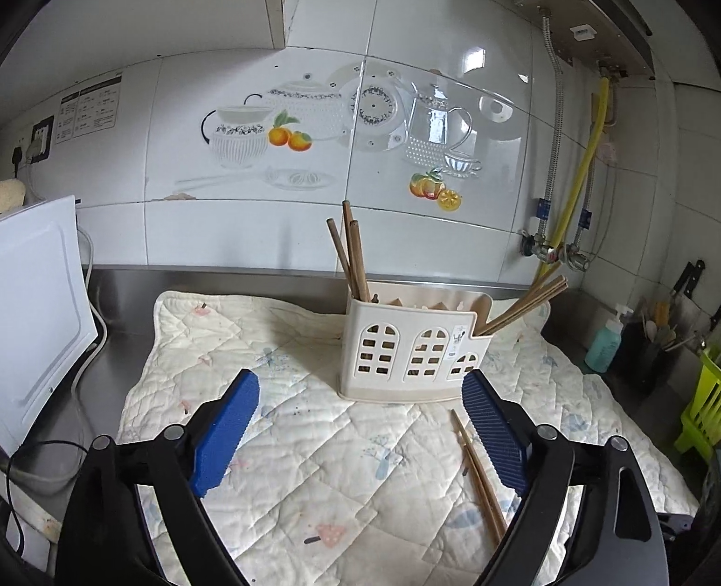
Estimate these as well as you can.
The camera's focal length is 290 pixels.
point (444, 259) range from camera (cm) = 50.4
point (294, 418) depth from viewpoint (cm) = 31.2
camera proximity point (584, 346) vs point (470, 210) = point (470, 210)
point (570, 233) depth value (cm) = 51.9
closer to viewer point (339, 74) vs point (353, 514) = point (353, 514)
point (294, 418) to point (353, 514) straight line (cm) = 13.8
